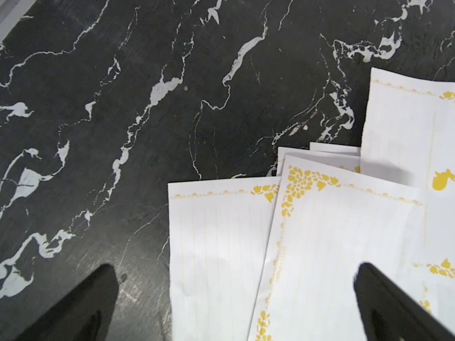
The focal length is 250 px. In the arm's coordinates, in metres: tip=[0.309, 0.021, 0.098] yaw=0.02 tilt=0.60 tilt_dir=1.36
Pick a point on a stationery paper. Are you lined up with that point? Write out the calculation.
Stationery paper: pixel (219, 212)
Where the gripper would land if it went straight down: (218, 226)
Error right in the picture ≈ 0.000 m
Error up in the picture ≈ 0.010 m
Picture right, in the arm's axes = (cos(yaw), sin(yaw)) = (cos(0.02), sin(0.02)) = (1.000, 0.020)
Picture up, in the arm's axes = (-sin(yaw), cos(yaw)) = (-0.020, 1.000)
Move = error right × picture right + error up × picture up = 0.000 × (1.000, 0.020) + 0.010 × (-0.020, 1.000) = (0.000, 0.010) m
Target = tip + move = (0.309, 0.021) + (0.000, 0.010) = (0.309, 0.031) m
Length of the move = √(0.000² + 0.010²) = 0.010 m
Lined up (within 0.02 m)? 0.010 < 0.02, so yes
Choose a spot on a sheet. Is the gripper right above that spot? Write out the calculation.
Sheet: pixel (427, 147)
Where the gripper would land if it went straight down: (218, 226)
Error right in the picture ≈ 0.162 m
Error up in the picture ≈ 0.054 m
Picture right, in the arm's axes = (cos(yaw), sin(yaw)) = (cos(0.02), sin(0.02)) = (1.000, 0.020)
Picture up, in the arm's axes = (-sin(yaw), cos(yaw)) = (-0.020, 1.000)
Move = error right × picture right + error up × picture up = 0.162 × (1.000, 0.020) + 0.054 × (-0.020, 1.000) = (0.161, 0.057) m
Target = tip + move = (0.309, 0.021) + (0.161, 0.057) = (0.470, 0.078) m
Length of the move = √(0.161² + 0.057²) = 0.171 m
Lined up (within 0.02 m)? 0.171 ≥ 0.02, so no
